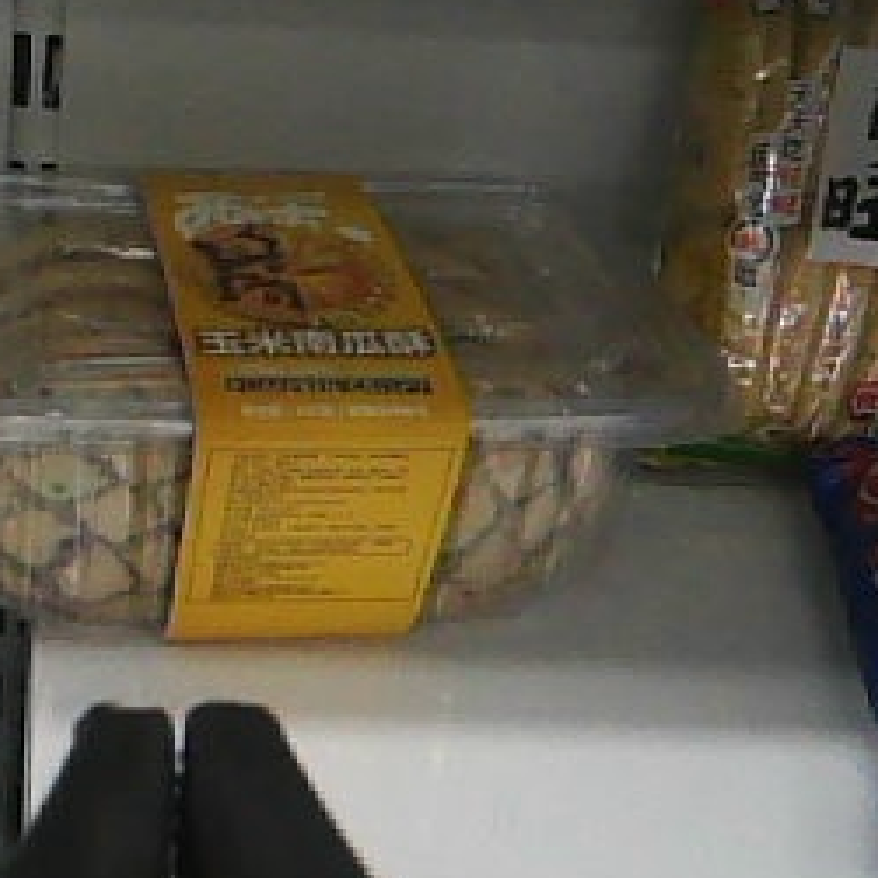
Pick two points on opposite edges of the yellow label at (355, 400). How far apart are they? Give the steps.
Real size ~ 7.3 cm
Edge pixels: (195, 409), (468, 394)
Apparent size = sqrt((468 - 195)**2 + (409 - 394)**2) = 273 px
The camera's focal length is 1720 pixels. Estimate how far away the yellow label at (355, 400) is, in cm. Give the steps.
Depth = focal length * real size / apparent size = 1720 * 7.3 / 273 = 46.0 cm
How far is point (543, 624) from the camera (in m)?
0.522
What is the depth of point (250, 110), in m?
0.627
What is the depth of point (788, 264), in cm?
58.0
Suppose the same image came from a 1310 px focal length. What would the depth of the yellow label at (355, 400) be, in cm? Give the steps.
Depth = focal length * real size / apparent size = 1310 * 7.3 / 273 = 35.0 cm
